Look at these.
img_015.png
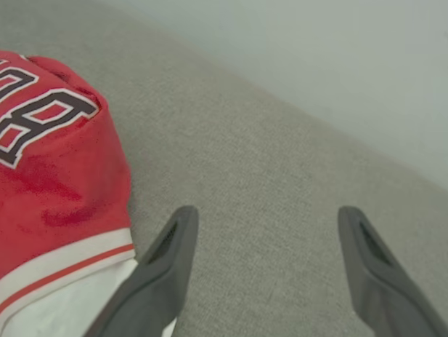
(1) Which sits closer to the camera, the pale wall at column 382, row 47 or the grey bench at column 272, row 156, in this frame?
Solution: The grey bench.
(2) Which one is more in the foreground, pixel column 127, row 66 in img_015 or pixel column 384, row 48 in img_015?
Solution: Pixel column 127, row 66 in img_015.
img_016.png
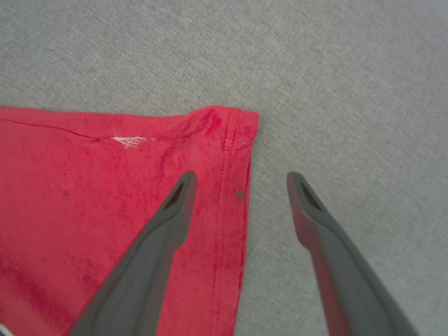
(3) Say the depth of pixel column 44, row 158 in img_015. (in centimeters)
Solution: 20.8 centimetres.
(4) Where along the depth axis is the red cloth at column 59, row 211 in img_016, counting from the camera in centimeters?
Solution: 15.2 centimetres.
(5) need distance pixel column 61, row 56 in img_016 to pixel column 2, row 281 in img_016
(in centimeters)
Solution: 15.1 centimetres.
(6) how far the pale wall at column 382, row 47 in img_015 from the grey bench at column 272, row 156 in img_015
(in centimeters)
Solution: 29.9 centimetres.
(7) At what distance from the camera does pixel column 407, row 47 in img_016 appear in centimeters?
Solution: 16.7 centimetres.
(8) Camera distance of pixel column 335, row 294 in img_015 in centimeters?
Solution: 25.1 centimetres.
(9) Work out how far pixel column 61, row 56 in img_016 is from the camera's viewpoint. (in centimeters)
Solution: 14.9 centimetres.
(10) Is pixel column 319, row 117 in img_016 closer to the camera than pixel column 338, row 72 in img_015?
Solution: Yes.
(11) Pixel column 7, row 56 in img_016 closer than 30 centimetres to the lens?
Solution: Yes.
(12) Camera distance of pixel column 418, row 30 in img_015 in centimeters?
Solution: 47.2 centimetres.
